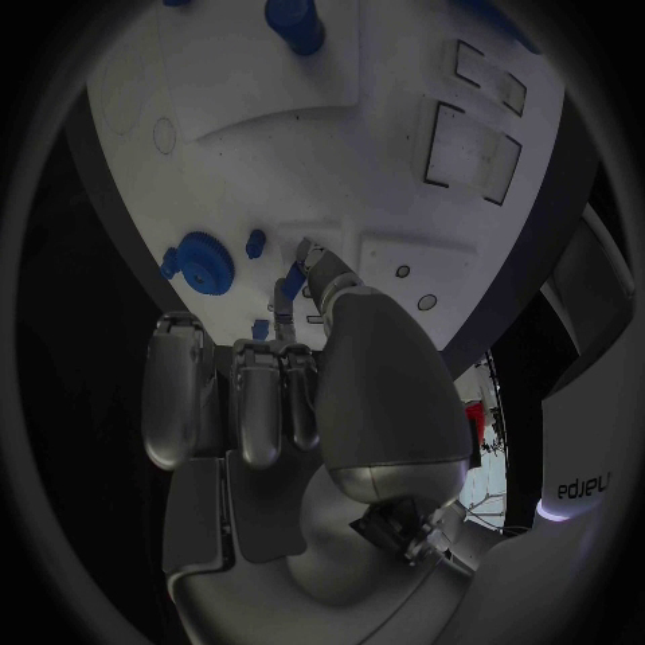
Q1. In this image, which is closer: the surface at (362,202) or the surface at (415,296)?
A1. the surface at (362,202)

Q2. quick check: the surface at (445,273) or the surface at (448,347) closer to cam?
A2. the surface at (445,273)

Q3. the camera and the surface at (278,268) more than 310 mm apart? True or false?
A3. false

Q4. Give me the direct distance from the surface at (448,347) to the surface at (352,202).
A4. ~254 mm

